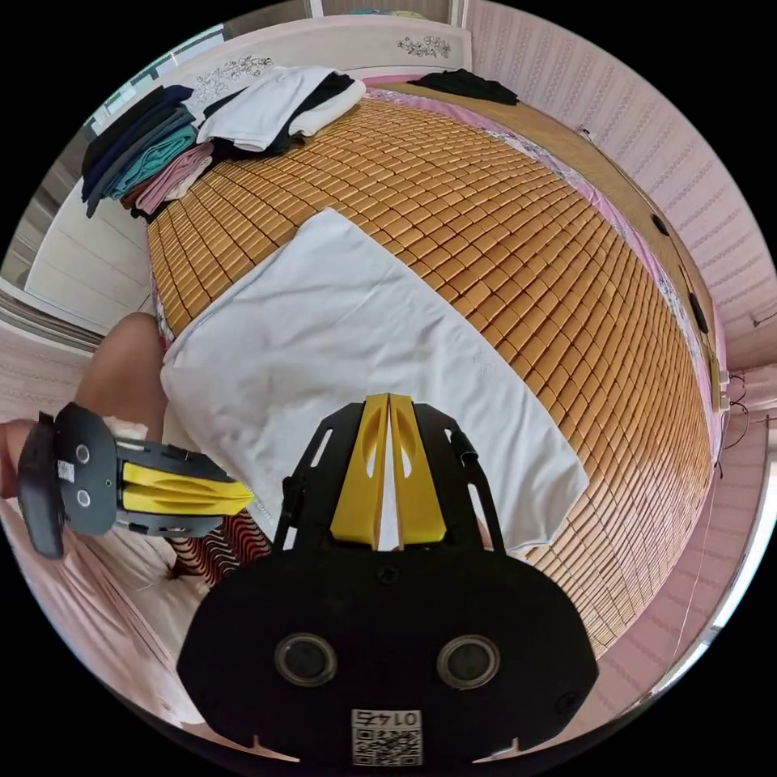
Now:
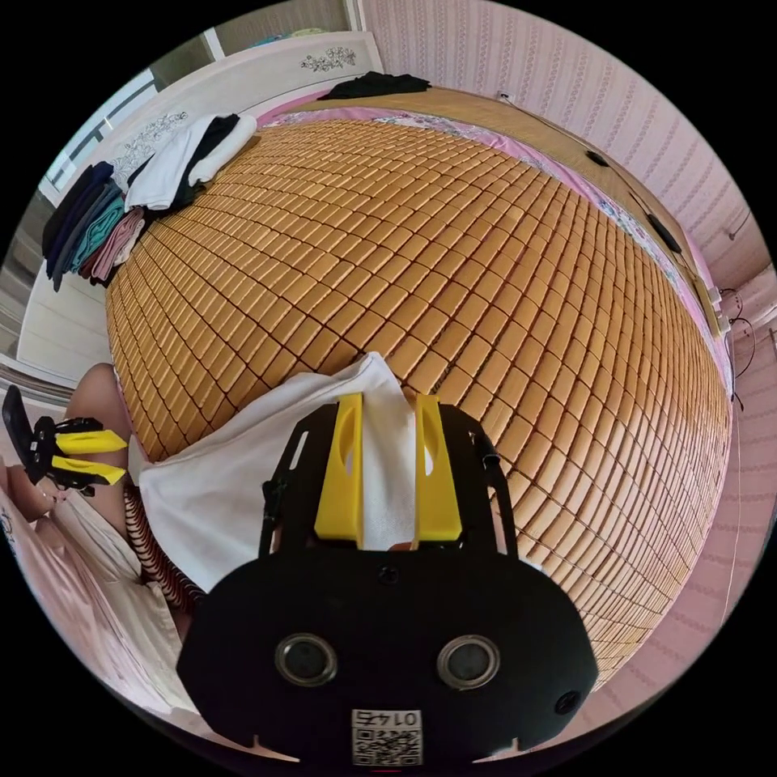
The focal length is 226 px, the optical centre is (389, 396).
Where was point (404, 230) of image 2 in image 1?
[542, 284]
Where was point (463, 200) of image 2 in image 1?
[579, 266]
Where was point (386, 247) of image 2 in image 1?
[530, 297]
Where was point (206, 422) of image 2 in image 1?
hidden
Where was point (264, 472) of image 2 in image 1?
hidden
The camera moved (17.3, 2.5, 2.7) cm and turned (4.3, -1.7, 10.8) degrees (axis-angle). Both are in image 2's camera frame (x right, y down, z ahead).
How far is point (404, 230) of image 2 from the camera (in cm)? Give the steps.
Match in image 1: (542, 284)
Lens distortion: too large to triangulate
Depth by eye ≈ 23.2 cm
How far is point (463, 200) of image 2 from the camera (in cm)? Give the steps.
Match in image 1: (579, 266)
Lens distortion: too large to triangulate
Depth by eye ≈ 23.8 cm
